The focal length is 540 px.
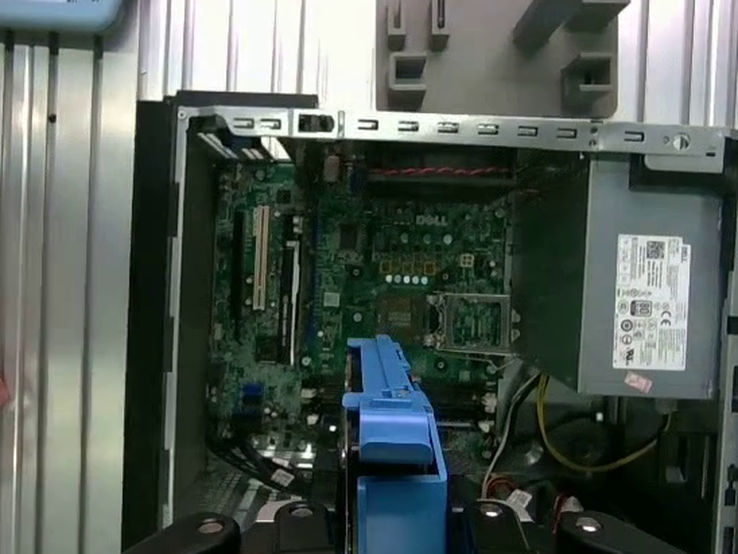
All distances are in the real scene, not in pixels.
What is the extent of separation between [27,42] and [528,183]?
450mm

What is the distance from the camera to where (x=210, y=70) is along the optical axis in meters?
0.46

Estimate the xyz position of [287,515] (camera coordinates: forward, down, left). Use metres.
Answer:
(0.111, 0.049, 0.017)

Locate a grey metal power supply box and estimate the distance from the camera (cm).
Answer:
[632,278], 31.3 cm

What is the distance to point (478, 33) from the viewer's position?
0.46 m

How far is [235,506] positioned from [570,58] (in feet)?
1.49

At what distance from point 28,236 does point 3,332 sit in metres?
0.09

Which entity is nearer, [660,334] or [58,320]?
[660,334]

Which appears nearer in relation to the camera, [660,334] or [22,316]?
[660,334]

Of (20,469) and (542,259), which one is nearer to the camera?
(542,259)

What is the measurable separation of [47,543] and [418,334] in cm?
38.1

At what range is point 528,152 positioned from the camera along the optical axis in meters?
0.31

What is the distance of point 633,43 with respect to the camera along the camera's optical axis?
1.539 ft

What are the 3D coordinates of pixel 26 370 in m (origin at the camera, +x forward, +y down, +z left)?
(0.465, 0.083, 0.306)

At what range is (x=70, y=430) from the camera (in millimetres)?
467

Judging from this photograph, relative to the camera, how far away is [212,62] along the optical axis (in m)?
0.46

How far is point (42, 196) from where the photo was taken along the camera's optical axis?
18.18 inches

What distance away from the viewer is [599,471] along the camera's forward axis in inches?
16.96
